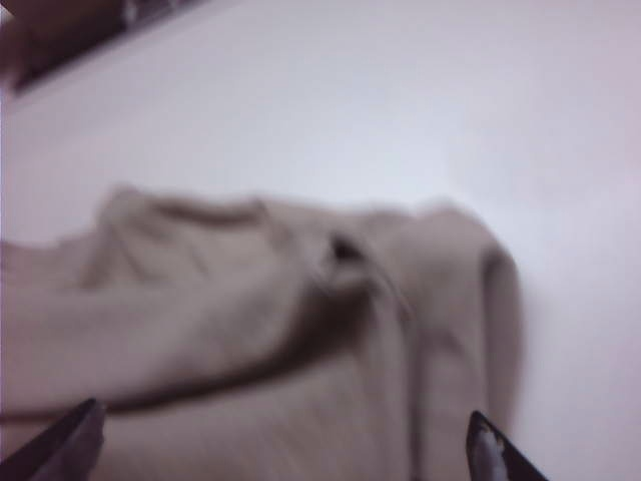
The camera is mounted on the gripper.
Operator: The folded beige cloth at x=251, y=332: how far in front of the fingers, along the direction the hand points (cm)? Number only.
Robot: 5.9
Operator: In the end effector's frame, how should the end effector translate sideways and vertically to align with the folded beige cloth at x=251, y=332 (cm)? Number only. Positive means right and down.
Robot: -1.9, 3.2
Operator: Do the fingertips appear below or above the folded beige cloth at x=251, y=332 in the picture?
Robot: below
